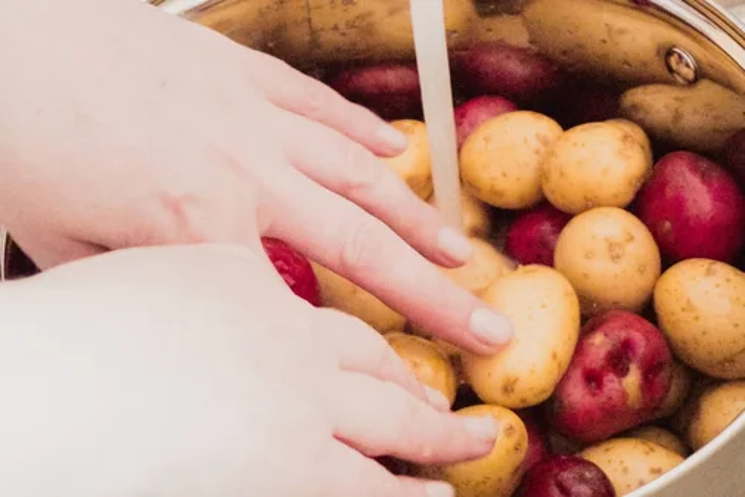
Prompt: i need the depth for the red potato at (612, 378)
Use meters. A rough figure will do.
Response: I'd say 0.41 m.

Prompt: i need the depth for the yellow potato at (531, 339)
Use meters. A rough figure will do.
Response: I'd say 0.41 m.

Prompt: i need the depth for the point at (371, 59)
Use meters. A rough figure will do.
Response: I'd say 0.50 m.

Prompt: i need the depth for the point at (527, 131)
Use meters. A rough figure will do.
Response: I'd say 0.46 m.

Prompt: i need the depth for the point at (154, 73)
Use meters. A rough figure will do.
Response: I'd say 0.40 m.

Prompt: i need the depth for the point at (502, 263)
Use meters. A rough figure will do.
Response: I'd say 0.46 m.

